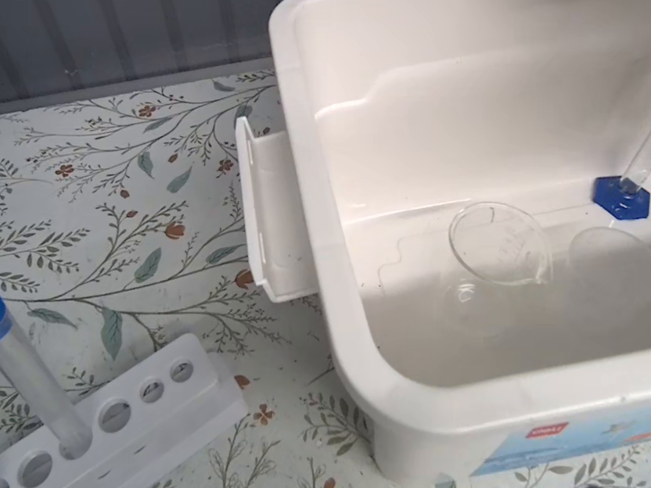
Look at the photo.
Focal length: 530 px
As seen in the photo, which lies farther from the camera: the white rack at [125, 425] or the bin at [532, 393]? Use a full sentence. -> Given the white rack at [125, 425] and the bin at [532, 393], the farther one from the lens is the white rack.
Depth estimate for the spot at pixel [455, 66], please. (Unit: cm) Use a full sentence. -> The picture puts the spot at pixel [455, 66] at a depth of 33.6cm.
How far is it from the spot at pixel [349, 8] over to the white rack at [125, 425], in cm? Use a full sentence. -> Measured point to point, the spot at pixel [349, 8] and the white rack at [125, 425] are 24.6cm apart.
